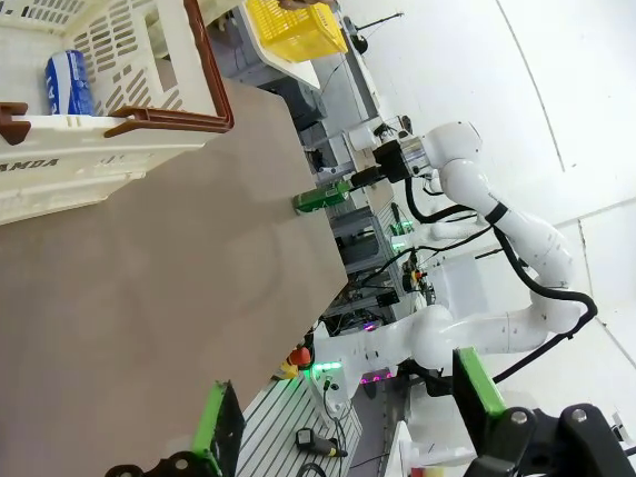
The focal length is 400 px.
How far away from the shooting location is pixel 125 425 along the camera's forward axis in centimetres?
37.0

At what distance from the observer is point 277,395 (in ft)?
2.92

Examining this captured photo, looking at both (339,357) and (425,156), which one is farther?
(339,357)

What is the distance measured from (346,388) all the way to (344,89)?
12.530 ft

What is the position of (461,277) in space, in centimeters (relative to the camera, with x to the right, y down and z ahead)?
(108.9, 28.6, 289.3)

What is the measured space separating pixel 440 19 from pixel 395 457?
14.726ft

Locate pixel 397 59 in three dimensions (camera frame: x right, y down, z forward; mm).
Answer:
(899, -2092, 4299)

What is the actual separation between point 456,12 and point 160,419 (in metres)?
4.85

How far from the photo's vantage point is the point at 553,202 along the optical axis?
4084mm

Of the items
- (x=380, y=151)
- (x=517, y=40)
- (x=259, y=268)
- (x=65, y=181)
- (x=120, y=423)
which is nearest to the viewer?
(x=65, y=181)

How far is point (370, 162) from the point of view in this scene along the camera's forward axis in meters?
2.99

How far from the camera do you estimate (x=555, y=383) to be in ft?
12.17

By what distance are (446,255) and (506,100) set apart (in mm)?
2185

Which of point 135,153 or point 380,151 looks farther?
point 380,151

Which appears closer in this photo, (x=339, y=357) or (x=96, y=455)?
(x=96, y=455)

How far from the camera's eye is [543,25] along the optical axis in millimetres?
3614

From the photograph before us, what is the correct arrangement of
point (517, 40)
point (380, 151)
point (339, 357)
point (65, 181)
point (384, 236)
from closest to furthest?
point (65, 181) < point (380, 151) < point (339, 357) < point (384, 236) < point (517, 40)

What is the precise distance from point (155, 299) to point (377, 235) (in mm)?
2381

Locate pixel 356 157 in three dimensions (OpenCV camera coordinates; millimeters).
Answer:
(268, -577, 2796)

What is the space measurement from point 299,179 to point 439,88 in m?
3.77

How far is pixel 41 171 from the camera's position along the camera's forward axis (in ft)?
0.80

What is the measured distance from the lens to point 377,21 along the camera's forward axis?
13.943 feet

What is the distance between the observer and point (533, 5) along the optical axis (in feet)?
11.78
